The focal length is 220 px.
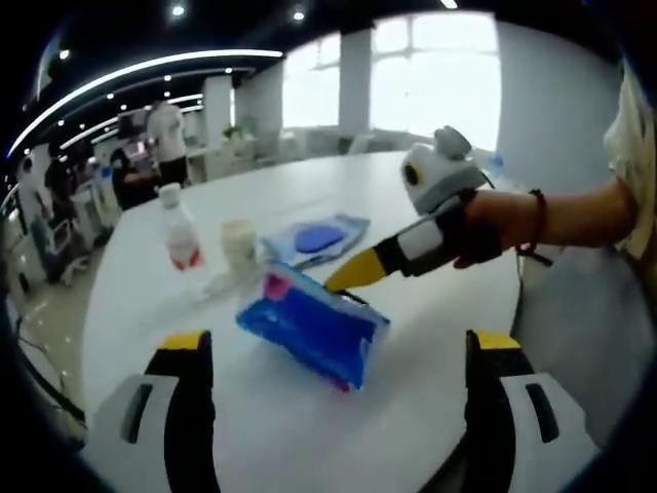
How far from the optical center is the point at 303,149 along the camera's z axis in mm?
2560

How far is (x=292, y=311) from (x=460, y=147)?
0.701 ft

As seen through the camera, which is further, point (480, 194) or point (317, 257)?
point (317, 257)

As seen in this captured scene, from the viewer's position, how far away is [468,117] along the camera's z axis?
5.738 ft

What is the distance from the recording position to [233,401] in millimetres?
162

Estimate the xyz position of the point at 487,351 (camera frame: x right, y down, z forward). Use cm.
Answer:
(6.5, 4.9, 7.0)

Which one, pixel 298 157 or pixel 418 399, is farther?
pixel 298 157

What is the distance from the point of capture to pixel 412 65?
190.4cm

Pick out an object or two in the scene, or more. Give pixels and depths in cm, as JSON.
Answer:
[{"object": "white cup", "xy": [238, 244], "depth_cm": 30.0}, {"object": "red label", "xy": [191, 253], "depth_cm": 24.7}, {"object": "blue disc", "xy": [319, 237], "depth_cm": 43.1}, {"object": "blue plastic packet", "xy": [313, 324], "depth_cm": 16.1}, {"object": "white table", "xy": [431, 349], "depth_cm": 22.5}]

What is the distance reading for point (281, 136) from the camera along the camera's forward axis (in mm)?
2801

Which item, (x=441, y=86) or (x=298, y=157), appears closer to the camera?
(x=441, y=86)

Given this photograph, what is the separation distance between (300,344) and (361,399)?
0.10m

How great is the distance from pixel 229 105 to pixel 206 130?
85.0cm

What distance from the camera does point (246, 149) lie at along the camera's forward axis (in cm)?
282.9

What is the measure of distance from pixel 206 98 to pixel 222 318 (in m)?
5.72

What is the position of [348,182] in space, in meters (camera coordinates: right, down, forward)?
(0.042, -0.224, 0.823)

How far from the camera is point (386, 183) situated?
0.83 metres

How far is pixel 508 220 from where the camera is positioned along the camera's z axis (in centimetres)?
16.6
